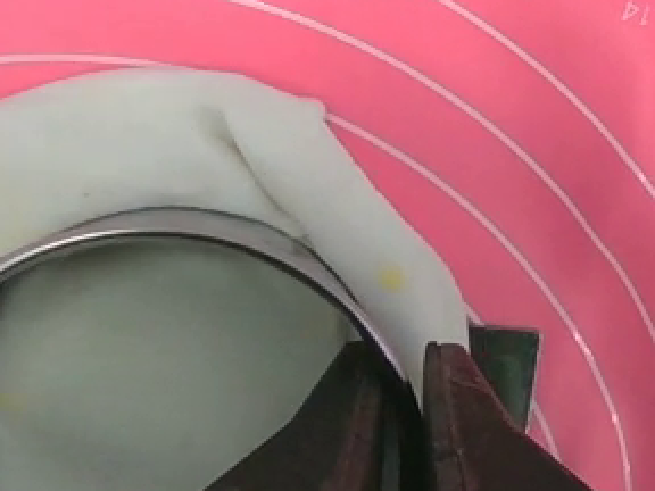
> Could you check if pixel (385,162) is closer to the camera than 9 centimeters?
Nope.
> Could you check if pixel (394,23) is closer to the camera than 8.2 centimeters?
Nope.
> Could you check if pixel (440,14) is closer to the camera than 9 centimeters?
Nope.
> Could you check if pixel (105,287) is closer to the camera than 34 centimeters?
Yep.
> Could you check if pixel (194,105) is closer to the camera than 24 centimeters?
Yep.
